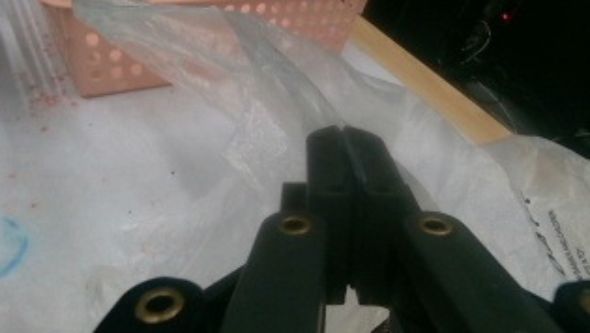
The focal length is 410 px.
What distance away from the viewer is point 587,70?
144.2 cm

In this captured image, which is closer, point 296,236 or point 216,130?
point 296,236

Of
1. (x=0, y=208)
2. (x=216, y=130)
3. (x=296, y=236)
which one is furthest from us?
(x=216, y=130)

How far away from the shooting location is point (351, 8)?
0.40m

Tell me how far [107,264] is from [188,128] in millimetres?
125

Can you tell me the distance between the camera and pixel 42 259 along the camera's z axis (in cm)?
22.9

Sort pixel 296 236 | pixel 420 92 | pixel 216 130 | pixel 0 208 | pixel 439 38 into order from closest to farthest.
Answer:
pixel 296 236 < pixel 0 208 < pixel 216 130 < pixel 420 92 < pixel 439 38

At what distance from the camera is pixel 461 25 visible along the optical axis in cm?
166.8

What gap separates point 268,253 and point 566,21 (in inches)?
73.98

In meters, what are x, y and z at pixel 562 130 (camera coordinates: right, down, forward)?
(1.058, -0.144, 1.559)

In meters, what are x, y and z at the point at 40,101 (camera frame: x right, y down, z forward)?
(-0.191, -0.049, 0.309)

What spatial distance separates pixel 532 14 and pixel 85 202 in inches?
75.42

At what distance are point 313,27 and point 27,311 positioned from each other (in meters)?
0.32

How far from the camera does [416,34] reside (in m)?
1.43

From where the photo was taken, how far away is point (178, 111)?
1.098 ft

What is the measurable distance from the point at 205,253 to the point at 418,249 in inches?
7.93

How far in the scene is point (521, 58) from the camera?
1724 mm

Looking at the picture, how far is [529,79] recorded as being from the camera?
5.568ft

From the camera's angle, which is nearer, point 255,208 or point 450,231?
point 450,231

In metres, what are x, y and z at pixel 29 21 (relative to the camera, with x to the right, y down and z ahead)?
(-0.243, -0.133, 0.372)

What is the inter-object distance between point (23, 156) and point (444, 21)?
1.47m

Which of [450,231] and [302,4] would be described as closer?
[450,231]

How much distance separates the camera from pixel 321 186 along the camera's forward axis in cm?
8.5
